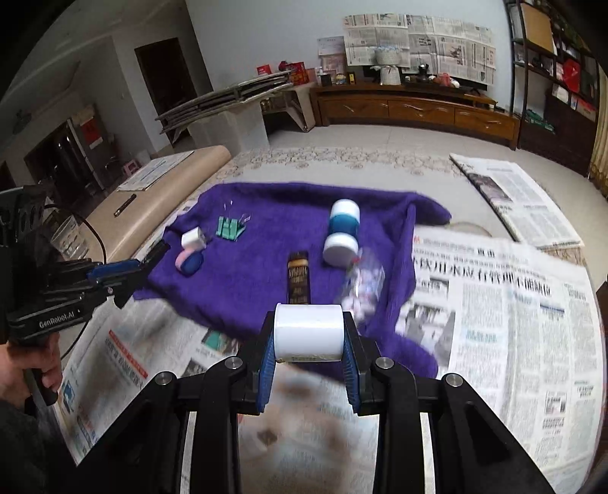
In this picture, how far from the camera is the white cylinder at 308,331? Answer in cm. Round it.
It's 10 cm away.
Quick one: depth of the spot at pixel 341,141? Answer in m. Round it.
Around 1.57 m.
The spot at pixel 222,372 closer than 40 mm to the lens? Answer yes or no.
no
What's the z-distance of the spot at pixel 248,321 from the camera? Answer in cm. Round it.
Estimated at 19 cm.
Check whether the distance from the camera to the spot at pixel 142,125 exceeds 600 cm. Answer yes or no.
no
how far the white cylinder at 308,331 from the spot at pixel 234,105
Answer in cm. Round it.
Approximately 139 cm.
